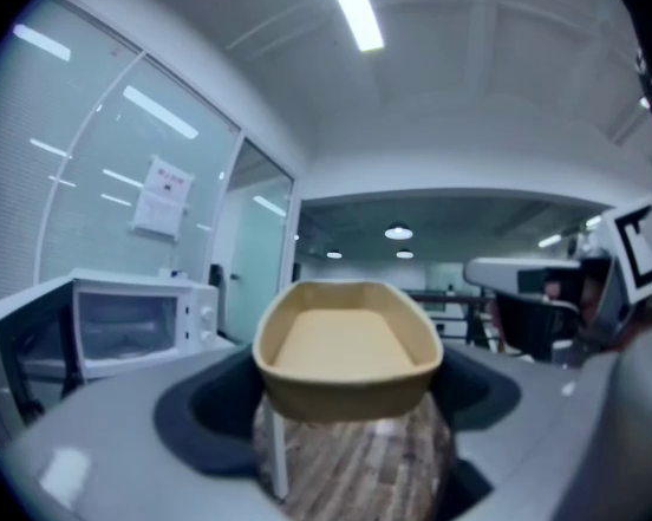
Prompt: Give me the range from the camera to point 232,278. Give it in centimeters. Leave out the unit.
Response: 234.9

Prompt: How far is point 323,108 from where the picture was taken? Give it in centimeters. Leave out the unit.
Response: 214.2

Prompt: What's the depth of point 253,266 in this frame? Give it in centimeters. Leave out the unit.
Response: 217.7

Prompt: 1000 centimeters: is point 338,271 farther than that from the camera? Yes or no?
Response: No.

